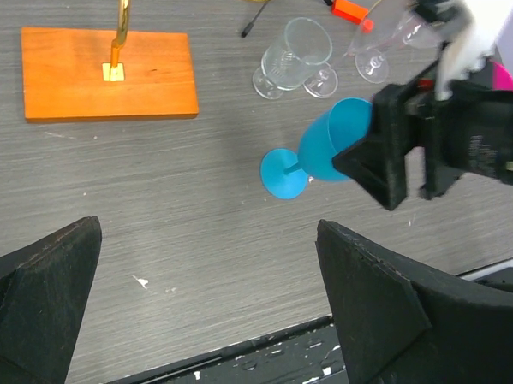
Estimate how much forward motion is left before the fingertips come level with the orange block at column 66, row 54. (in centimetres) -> Roughly 33 centimetres.
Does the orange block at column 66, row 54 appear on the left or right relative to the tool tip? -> Left!
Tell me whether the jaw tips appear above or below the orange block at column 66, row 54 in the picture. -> Below.
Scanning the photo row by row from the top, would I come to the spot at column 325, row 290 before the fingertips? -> No.
